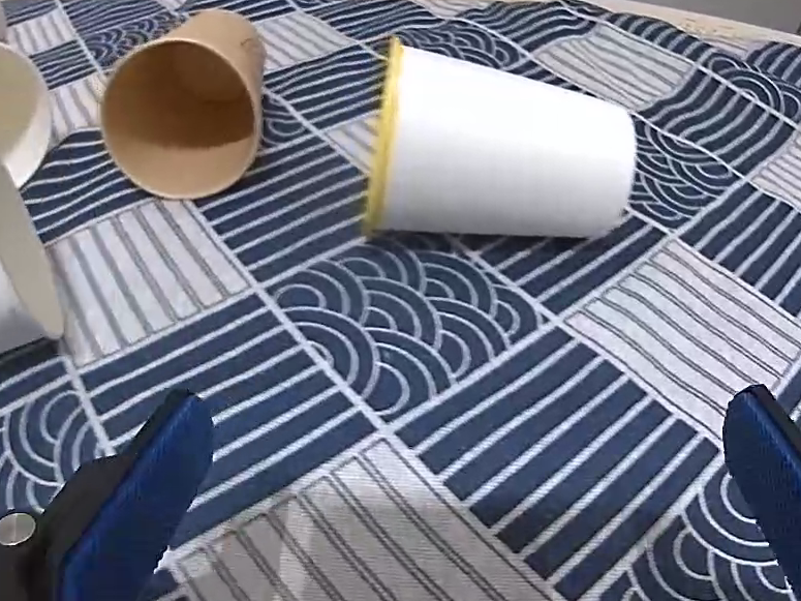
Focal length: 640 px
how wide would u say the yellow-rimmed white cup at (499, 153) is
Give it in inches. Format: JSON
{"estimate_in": 2.2}

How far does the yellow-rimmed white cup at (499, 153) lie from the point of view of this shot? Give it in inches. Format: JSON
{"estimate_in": 8.2}

